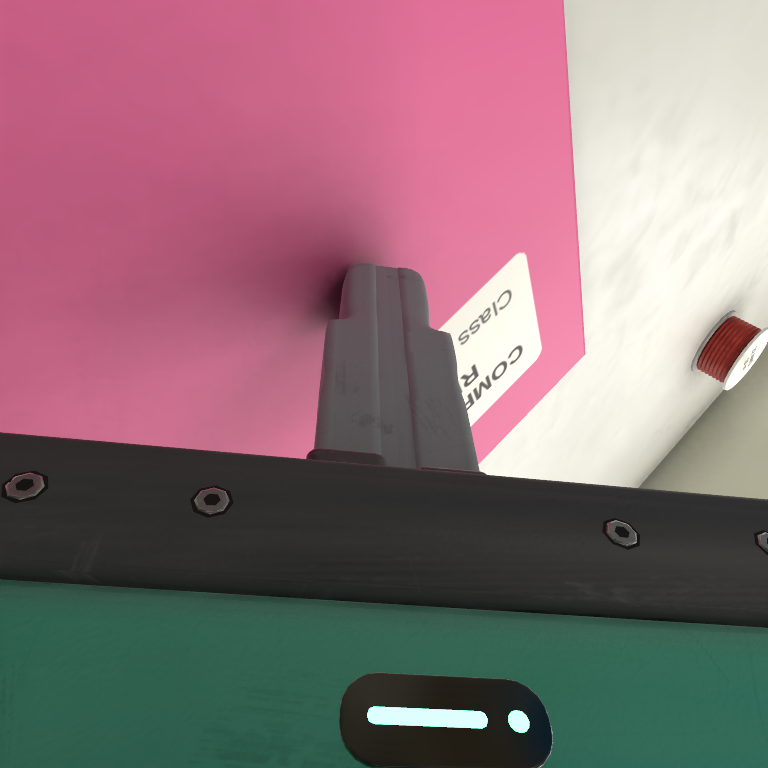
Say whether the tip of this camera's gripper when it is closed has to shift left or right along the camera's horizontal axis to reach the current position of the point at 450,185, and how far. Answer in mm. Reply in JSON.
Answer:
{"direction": "right", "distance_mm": 19}

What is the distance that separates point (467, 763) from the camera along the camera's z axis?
0.169ft

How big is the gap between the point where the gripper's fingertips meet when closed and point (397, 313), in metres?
0.026

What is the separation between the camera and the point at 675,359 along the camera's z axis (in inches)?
16.92

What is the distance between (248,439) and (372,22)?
105mm

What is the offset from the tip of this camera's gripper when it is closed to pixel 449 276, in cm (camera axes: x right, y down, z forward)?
(2.1, -1.0, 2.4)

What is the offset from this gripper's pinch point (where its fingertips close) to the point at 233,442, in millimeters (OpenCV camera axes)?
(-40, 38, 2)

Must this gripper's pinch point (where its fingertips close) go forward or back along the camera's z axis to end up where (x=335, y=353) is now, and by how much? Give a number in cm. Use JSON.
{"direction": "back", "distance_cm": 4.2}

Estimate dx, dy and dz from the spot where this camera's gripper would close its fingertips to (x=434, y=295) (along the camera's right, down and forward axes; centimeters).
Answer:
(1.6, -0.5, 2.5)

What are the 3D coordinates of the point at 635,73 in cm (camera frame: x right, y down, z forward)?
(8.6, -10.6, 20.9)

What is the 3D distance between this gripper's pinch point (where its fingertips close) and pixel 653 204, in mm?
173

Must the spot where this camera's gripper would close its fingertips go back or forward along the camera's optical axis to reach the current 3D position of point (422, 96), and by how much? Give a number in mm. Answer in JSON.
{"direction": "back", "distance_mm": 21}

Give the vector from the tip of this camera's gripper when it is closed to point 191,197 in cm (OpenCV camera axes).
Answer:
(-3.6, -1.4, -4.4)

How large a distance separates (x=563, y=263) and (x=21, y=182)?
18.2 centimetres

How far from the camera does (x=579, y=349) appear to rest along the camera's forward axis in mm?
285

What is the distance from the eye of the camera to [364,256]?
15.9 cm

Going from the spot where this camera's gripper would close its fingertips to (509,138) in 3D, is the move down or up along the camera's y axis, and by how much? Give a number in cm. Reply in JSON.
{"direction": "up", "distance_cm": 4.6}

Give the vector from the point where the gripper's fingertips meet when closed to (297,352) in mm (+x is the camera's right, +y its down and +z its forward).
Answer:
(-22, 14, -1)

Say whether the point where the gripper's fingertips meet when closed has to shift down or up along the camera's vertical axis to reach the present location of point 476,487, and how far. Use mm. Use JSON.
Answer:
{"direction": "down", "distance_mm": 36}

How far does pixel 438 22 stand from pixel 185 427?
0.110m
